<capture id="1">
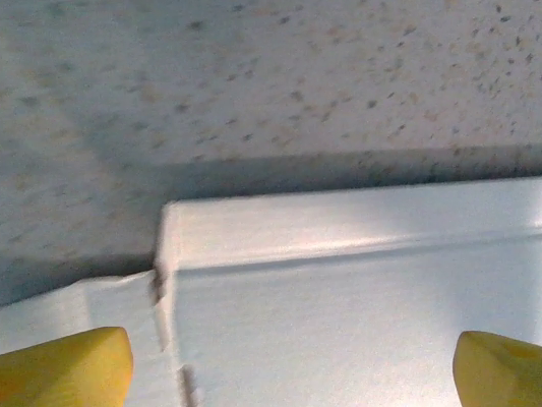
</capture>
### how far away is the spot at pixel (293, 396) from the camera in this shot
Measured from the camera, the spot at pixel (293, 396) is 174 millimetres away.

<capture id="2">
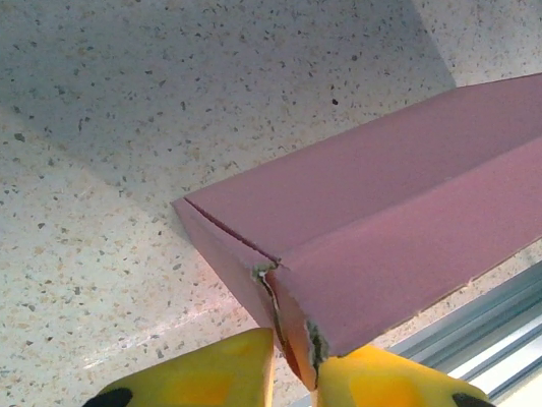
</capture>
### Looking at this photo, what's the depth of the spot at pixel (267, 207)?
From the lens, the spot at pixel (267, 207) is about 132 millimetres away.

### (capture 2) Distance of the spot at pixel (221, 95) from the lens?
The estimated depth of the spot at pixel (221, 95) from the camera is 205 millimetres.

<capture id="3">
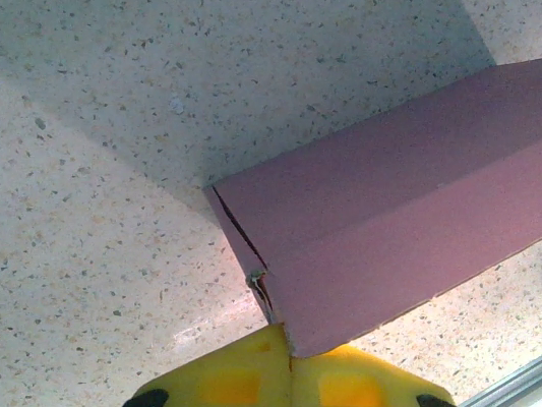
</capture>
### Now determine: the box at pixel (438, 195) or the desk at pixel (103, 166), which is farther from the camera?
Given the box at pixel (438, 195) and the desk at pixel (103, 166), the farther one from the lens is the desk.

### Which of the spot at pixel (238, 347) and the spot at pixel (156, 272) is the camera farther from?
Between the spot at pixel (156, 272) and the spot at pixel (238, 347), the one that lies farther from the camera is the spot at pixel (156, 272).

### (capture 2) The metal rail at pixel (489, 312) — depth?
From where the picture was taken, the metal rail at pixel (489, 312) is about 300 millimetres away.

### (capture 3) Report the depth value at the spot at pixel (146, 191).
From where the picture was taken, the spot at pixel (146, 191) is about 209 millimetres away.

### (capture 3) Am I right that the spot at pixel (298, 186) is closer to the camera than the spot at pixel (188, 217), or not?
yes

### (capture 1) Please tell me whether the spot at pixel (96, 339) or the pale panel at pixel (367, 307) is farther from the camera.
Checking the spot at pixel (96, 339) against the pale panel at pixel (367, 307), the farther from the camera turns out to be the pale panel at pixel (367, 307).

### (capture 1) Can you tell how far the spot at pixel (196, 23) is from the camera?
The estimated depth of the spot at pixel (196, 23) from the camera is 112 millimetres.

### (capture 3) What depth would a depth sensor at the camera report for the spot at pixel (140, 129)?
As far as I can tell, the spot at pixel (140, 129) is 202 millimetres from the camera.

